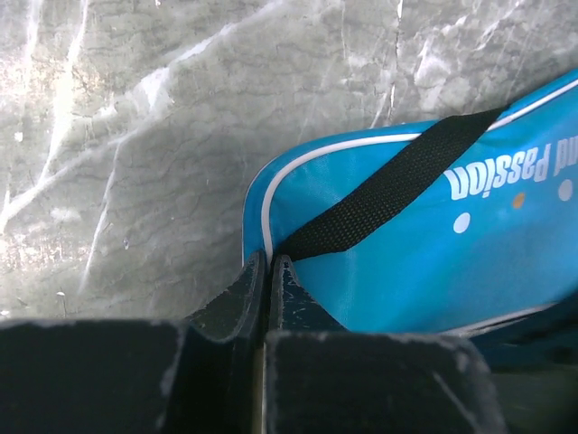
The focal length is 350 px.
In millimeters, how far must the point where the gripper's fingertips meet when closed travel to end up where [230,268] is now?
22

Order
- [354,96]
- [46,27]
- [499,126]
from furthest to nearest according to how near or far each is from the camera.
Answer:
[499,126] → [354,96] → [46,27]

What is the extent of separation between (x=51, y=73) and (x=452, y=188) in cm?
18.3

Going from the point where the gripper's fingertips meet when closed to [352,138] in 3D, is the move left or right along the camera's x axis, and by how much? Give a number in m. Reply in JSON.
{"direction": "right", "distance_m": 0.036}

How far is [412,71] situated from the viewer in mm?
178

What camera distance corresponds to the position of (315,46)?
6.06 inches

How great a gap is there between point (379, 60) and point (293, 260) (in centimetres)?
10.4

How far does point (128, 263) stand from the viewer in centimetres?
14.0

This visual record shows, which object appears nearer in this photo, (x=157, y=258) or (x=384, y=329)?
(x=157, y=258)

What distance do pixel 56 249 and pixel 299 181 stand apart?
0.098m

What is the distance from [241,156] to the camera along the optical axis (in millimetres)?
150

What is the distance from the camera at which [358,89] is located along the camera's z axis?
16.8cm

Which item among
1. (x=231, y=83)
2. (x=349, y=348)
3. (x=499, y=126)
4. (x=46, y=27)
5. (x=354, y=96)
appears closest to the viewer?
(x=349, y=348)

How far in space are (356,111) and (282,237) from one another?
71mm

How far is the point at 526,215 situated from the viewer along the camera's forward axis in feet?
0.700

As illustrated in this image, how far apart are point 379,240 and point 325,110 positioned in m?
0.068

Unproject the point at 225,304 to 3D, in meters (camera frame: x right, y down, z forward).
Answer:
(-0.016, 0.022, 0.090)

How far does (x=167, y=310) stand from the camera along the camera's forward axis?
15.1cm

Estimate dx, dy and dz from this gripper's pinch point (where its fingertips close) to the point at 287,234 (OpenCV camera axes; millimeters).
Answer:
(6, -11, 7)

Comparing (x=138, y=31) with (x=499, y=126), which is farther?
(x=499, y=126)

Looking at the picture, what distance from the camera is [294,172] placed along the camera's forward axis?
15.5 cm

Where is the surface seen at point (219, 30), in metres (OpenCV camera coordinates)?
(-0.026, -0.073, 0.136)

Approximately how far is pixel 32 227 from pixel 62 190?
0.054 ft

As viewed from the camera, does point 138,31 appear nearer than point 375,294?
Yes

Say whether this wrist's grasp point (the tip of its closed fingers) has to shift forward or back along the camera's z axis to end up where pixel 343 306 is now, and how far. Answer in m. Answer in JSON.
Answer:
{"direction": "forward", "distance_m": 0.020}

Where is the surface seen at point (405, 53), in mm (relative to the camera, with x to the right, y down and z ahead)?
(59, -82, 174)

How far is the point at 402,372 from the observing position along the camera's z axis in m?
0.031
